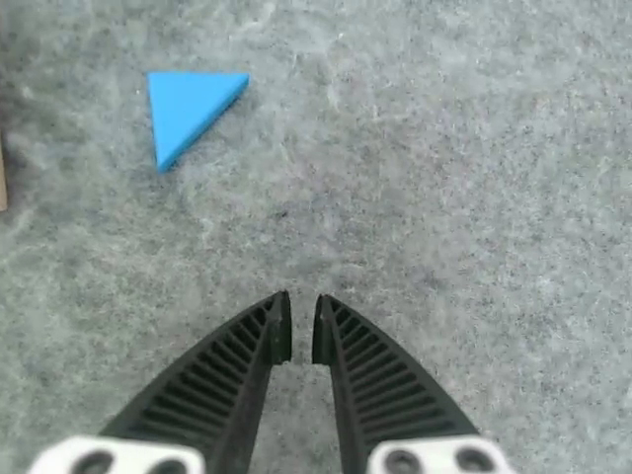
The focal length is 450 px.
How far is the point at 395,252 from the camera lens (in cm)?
17.9

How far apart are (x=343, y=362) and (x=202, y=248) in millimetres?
74

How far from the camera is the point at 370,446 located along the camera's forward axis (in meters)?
0.080

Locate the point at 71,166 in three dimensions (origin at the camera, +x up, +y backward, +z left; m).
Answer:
(0.022, -0.151, 0.080)

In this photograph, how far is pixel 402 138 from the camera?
190 mm

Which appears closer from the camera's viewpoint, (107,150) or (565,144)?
(107,150)

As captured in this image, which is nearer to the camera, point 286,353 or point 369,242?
point 286,353

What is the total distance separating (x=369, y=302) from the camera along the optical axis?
0.171m

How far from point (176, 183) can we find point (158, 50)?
5.1cm

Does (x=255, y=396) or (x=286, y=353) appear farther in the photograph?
(x=286, y=353)

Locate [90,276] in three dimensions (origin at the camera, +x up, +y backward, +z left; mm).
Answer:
(-15, -145, 71)

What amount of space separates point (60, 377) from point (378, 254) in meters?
0.116

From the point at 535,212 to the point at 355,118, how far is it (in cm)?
9.2

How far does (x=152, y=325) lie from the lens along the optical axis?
14.8 cm

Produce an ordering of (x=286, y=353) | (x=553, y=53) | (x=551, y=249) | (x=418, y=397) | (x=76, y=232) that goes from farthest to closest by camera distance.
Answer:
(x=553, y=53)
(x=551, y=249)
(x=76, y=232)
(x=286, y=353)
(x=418, y=397)

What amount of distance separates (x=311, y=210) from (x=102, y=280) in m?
0.076

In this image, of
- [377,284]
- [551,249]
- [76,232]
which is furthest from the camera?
[551,249]

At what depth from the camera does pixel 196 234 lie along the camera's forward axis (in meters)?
0.157

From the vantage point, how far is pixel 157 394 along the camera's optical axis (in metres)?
0.088

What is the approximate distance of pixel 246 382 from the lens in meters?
0.096

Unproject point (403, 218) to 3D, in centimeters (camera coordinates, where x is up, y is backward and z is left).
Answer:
(0.5, -18.3, -3.7)

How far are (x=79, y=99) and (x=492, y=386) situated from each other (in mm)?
187

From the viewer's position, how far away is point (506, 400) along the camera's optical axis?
0.179m
